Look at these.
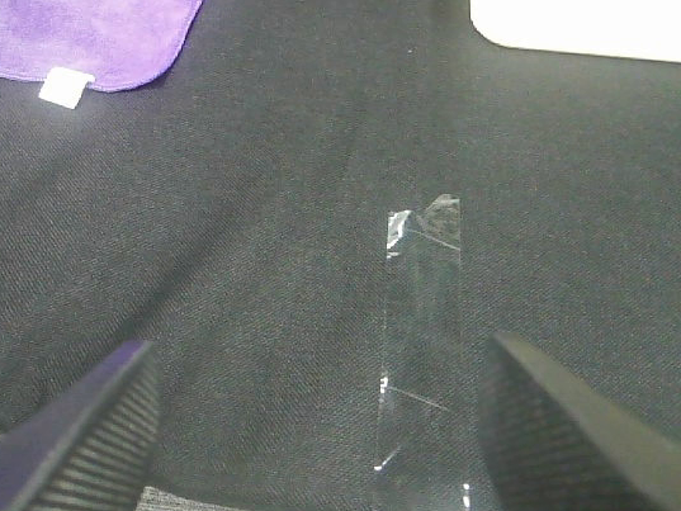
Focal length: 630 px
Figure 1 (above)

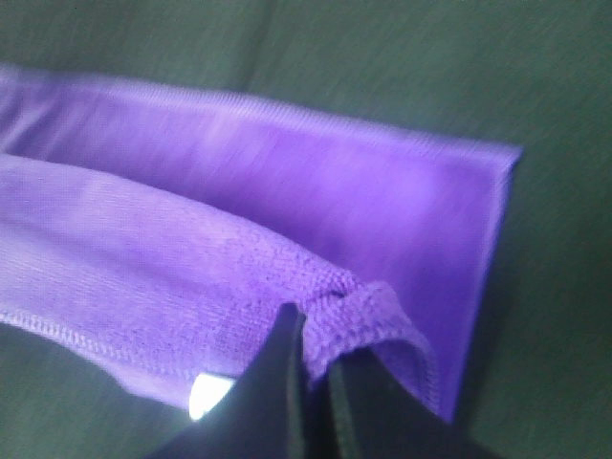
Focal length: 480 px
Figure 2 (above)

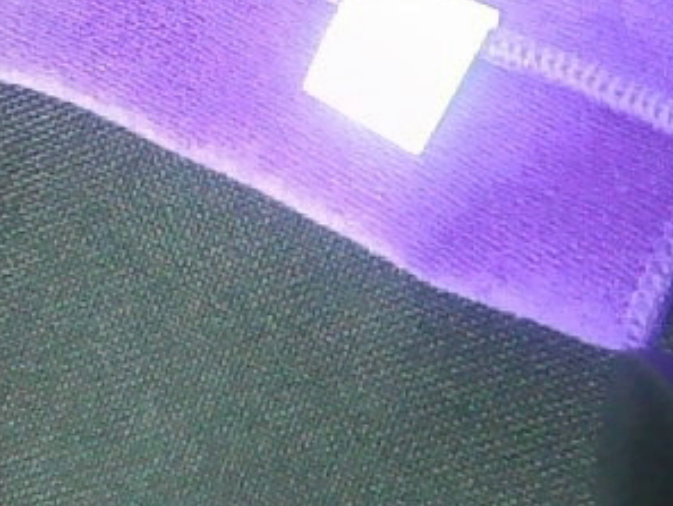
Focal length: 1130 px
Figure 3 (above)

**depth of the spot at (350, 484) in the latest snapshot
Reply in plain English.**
Depth: 0.236 m.

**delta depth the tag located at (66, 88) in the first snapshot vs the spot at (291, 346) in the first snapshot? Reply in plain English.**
Roughly 0.087 m.

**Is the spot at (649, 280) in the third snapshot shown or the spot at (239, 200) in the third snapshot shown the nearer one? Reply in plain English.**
The spot at (649, 280) in the third snapshot shown is nearer the lens.

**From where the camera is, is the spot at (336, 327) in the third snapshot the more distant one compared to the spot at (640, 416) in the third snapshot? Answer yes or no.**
yes

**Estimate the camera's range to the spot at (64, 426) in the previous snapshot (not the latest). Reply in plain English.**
Its depth is about 0.264 m.

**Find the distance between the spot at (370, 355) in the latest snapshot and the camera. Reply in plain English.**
The spot at (370, 355) in the latest snapshot sits about 0.233 m away.

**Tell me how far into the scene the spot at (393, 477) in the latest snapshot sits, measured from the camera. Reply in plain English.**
Approximately 0.234 m.

